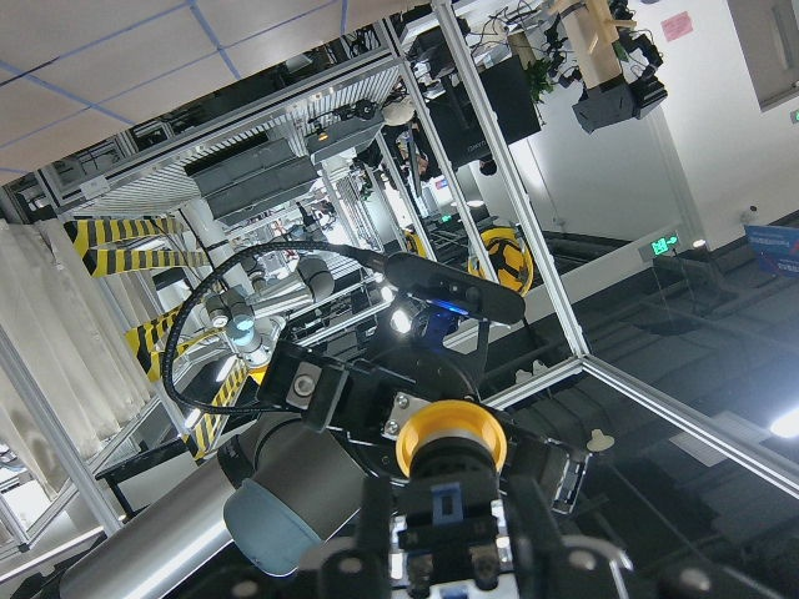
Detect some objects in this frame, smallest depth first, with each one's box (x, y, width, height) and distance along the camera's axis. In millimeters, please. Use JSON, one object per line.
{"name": "ceiling light", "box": [391, 308, 21, 26], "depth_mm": 342}
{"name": "metal frame", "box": [0, 326, 121, 211], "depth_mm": 1261}
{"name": "metal frame", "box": [432, 0, 157, 357], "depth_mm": 1296}

